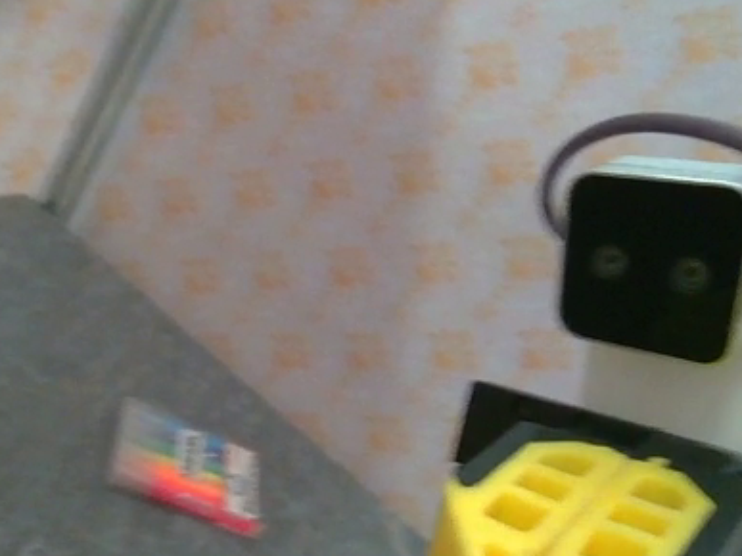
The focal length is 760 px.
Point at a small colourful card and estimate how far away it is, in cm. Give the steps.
Position in the image: (188, 468)
Edge pixels: (118, 439), (257, 494)
Size in the image = √((257 - 118)² + (494 - 439)²) = 149 px
True size ≈ 12.8 cm
Depth = focal length × true size / size in the image = 760 × 12.8 / 149 = 65.3 cm
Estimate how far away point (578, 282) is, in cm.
18.3
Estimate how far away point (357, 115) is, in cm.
77.8
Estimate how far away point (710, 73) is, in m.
0.653
